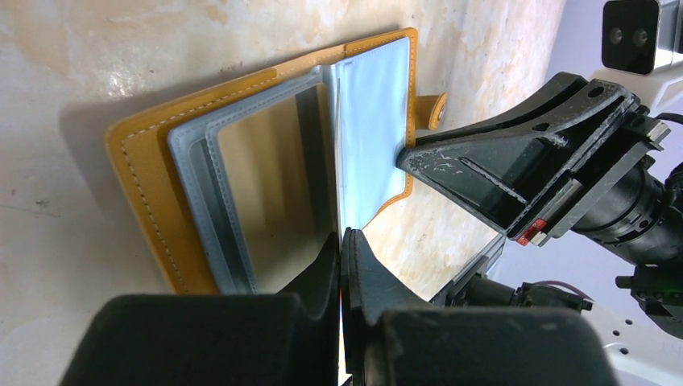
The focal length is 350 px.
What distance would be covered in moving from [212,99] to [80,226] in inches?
1.89

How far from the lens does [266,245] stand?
0.136 meters

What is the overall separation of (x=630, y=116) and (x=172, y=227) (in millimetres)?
227

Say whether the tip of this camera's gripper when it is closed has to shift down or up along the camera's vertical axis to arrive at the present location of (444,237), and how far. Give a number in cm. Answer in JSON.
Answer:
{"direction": "down", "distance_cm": 2.9}

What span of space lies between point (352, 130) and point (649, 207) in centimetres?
19.7

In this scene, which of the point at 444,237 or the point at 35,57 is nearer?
the point at 35,57

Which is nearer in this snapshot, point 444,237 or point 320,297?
point 320,297

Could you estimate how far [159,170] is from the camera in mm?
94

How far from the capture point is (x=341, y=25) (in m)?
0.147

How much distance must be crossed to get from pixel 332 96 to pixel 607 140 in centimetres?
15.9

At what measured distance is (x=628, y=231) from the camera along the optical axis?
0.220 metres

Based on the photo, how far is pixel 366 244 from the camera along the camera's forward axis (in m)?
0.134

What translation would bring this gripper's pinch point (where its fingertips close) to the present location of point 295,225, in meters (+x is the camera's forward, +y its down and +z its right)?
(0.001, -0.005, -0.022)

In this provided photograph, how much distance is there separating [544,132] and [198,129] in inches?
7.02

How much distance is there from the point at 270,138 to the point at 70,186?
0.060 meters

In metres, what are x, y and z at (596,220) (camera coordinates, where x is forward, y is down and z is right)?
(0.216, 0.017, 0.156)

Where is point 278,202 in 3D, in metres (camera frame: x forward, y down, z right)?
(0.137, 0.004, -0.027)

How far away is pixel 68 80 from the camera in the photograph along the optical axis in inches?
3.04

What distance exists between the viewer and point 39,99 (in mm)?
74

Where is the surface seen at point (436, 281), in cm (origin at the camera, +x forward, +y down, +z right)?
(39.6, 10.1, 10.2)

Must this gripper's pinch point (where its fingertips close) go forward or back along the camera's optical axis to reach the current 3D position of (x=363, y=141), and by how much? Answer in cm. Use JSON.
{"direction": "forward", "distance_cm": 2.2}

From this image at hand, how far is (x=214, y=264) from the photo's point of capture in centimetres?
11.5

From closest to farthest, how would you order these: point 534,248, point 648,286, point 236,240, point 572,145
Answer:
point 236,240
point 572,145
point 648,286
point 534,248

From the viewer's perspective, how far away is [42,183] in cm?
7.8

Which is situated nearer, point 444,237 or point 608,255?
point 444,237

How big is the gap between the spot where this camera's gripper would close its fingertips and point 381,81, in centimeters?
7.8

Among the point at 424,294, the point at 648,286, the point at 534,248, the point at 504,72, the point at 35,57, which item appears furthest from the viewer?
the point at 534,248
